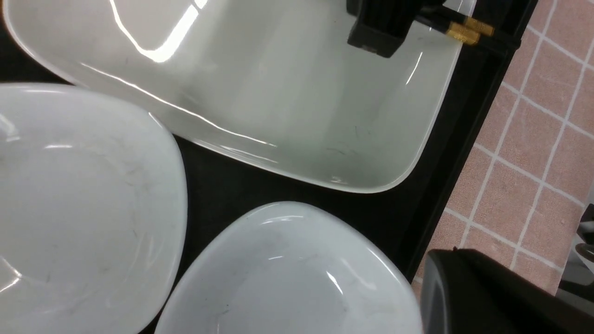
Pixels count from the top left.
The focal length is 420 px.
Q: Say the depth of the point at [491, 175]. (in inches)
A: 11.0
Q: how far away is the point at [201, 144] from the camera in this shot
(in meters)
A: 0.223
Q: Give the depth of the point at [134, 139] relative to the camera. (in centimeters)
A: 21.2
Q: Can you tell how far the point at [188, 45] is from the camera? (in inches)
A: 9.3
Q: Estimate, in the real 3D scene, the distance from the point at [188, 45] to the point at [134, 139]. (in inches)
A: 2.5
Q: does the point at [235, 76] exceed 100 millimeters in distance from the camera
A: yes
